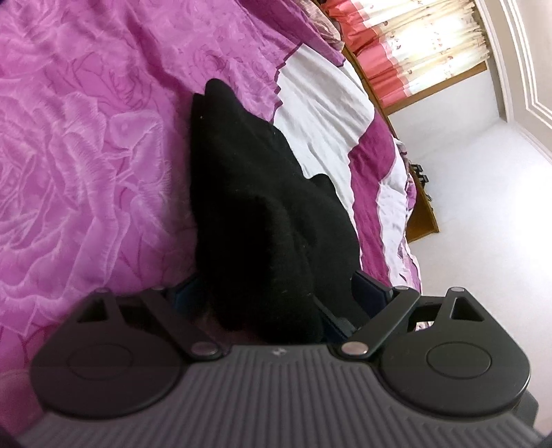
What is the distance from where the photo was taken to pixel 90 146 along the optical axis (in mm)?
103

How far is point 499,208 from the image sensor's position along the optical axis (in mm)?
1800

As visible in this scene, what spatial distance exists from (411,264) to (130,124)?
1.238 m

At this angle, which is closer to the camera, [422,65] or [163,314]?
[163,314]

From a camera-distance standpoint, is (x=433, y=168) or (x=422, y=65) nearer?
(x=422, y=65)

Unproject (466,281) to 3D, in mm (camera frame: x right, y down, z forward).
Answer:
(1566, 584, 1689)

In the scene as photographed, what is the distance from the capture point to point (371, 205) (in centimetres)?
68.4

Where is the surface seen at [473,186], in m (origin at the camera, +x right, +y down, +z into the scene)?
(2.041, -0.268, 2.137)

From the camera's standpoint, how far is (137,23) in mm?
148

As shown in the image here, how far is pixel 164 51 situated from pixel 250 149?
12.6 centimetres

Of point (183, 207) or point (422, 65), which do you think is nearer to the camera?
point (183, 207)

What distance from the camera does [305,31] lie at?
55.7 centimetres

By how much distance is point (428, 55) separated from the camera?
1.991m

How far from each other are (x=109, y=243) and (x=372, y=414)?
118mm

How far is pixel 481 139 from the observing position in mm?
2374

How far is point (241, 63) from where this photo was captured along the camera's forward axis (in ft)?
1.079

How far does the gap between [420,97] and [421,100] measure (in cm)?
5.7

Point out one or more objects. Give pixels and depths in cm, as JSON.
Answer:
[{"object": "magenta rose-patterned bedspread", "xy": [86, 155], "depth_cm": 10.0}, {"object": "small black knit garment", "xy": [262, 207], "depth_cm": 12.2}]
